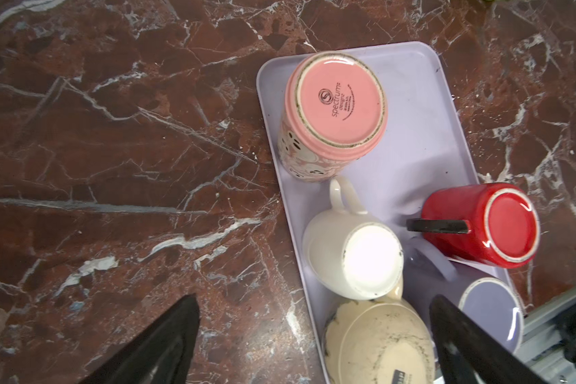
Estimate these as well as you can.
Looking at the image, is the handle at pixel 357,209 situated on the gripper's left or right? right
Measure the gap from the fingertips to the red mug at pixel 479,222. Answer in cm. ~21.1cm
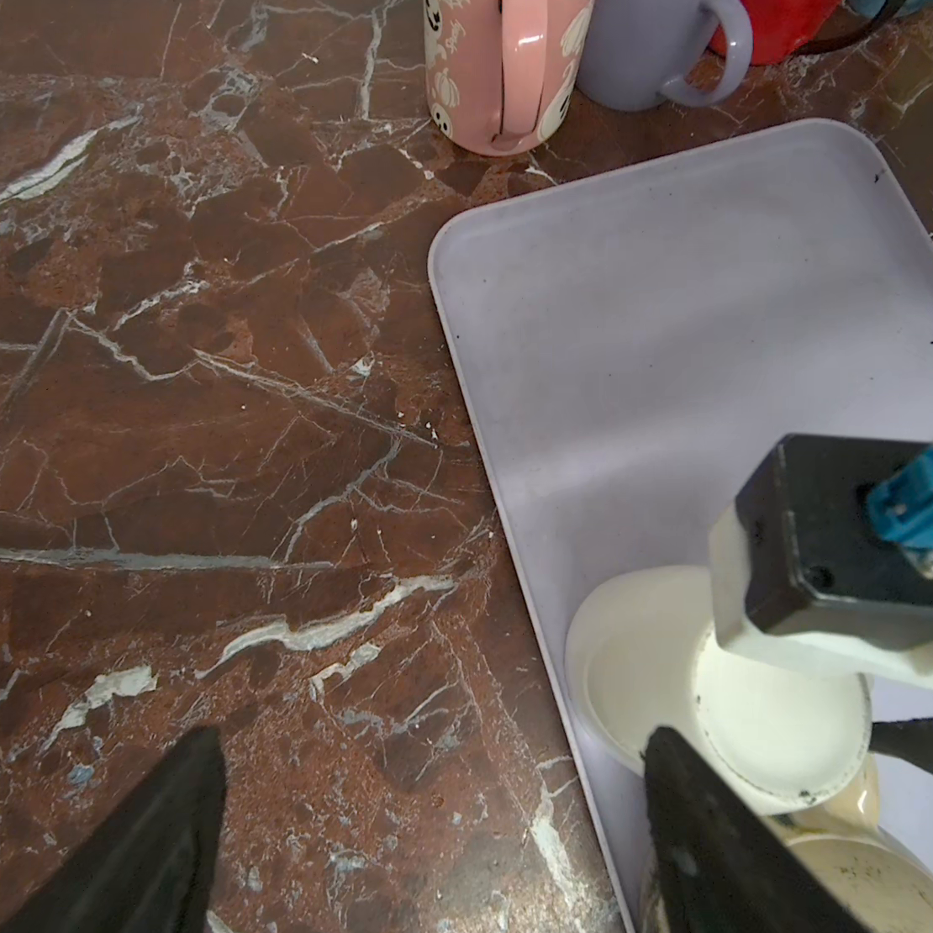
Looking at the image, is the handle at pixel 722,7 situated on the gripper's left or right? right
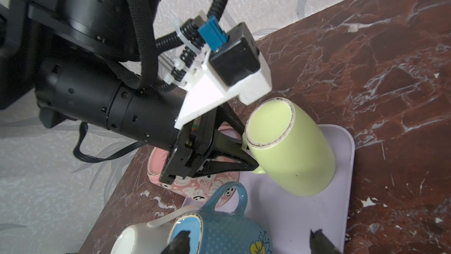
Looking at the image, is the green mug at pixel 283,137 situated on the gripper's left or right? right
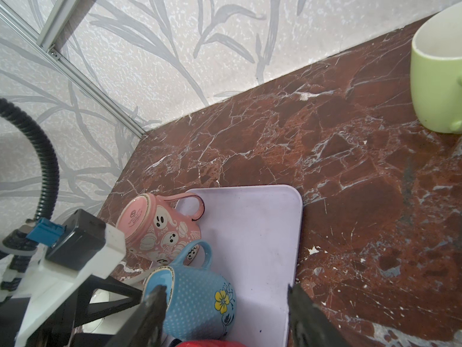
Looking at the image, is the green mug at pixel 448,64 situated on the gripper's left or right? right
